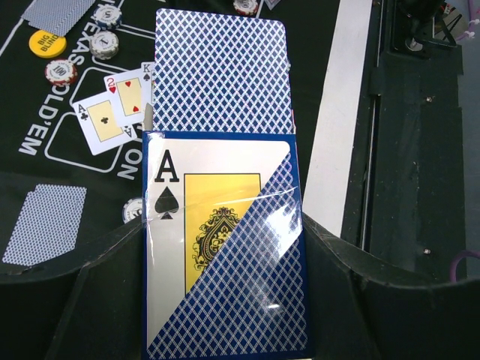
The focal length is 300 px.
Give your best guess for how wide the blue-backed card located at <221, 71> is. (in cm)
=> 6.0
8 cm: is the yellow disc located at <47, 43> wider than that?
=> No
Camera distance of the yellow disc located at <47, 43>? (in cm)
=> 43.1
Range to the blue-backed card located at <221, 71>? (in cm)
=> 13.1
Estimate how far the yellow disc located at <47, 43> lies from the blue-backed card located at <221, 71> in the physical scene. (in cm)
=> 43.6
